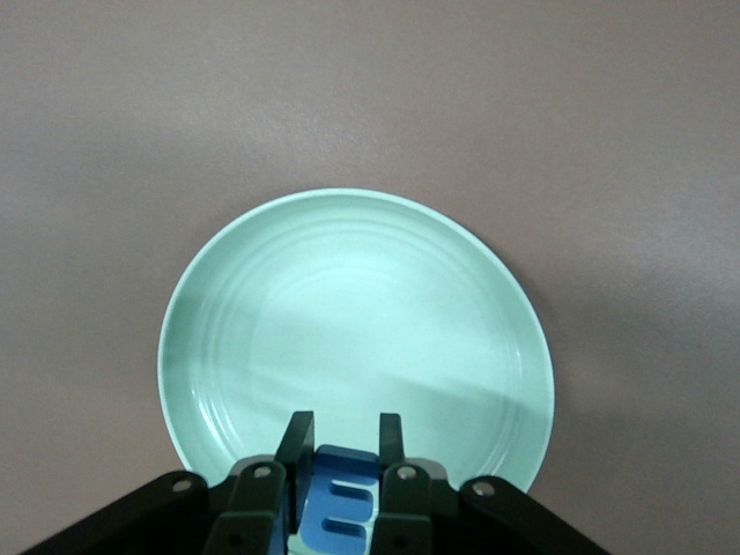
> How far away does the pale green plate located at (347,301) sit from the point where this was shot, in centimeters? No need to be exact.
Its depth is about 24 centimeters.
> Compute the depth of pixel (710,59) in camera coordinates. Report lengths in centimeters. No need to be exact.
20 centimeters from the camera.
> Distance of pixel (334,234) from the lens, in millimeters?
230 millimeters.
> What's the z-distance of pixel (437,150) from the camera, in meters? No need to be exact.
The depth is 0.22 meters.
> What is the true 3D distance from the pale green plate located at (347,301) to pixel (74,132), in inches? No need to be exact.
approx 7 inches
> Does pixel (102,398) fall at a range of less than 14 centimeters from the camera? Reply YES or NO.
NO
